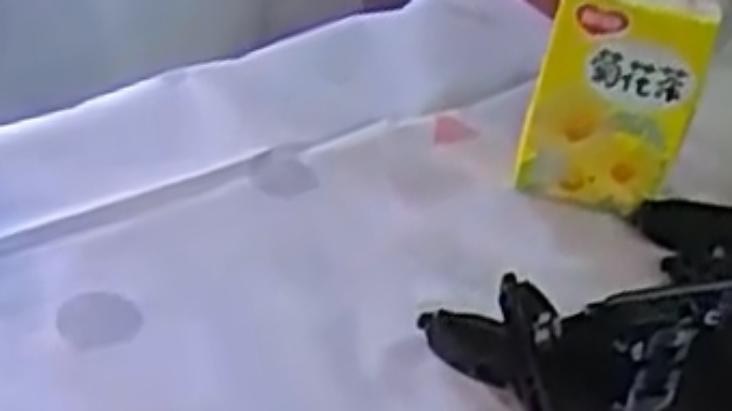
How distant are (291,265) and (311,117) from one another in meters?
0.092

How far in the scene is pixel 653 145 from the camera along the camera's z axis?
0.566 meters

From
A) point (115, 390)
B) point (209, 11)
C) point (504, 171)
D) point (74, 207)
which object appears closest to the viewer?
point (115, 390)

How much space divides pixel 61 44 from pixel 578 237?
0.562 m

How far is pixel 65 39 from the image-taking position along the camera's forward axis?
1007 millimetres

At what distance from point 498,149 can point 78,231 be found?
0.659ft

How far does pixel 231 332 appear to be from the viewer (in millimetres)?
502

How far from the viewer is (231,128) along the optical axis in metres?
0.586

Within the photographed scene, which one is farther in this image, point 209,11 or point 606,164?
point 209,11

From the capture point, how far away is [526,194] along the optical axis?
23.54 inches

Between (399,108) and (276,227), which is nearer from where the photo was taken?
(276,227)

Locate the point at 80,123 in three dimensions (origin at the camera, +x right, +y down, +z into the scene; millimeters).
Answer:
(-129, -37, 584)

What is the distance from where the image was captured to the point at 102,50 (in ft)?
3.352

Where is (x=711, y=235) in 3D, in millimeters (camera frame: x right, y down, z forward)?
(151, 13, 577)

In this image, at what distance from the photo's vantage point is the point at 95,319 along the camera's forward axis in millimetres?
491

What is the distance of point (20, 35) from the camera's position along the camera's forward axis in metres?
1.000

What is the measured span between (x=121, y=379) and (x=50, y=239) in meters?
0.085

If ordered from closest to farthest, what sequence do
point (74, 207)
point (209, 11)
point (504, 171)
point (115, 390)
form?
point (115, 390), point (74, 207), point (504, 171), point (209, 11)

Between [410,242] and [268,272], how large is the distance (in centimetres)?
6.6

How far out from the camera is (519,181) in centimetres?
59.7

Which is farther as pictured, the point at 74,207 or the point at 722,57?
the point at 722,57

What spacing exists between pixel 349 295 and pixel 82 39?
0.552 metres

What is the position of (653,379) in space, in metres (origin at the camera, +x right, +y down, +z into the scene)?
(0.098, 0.059, 0.446)
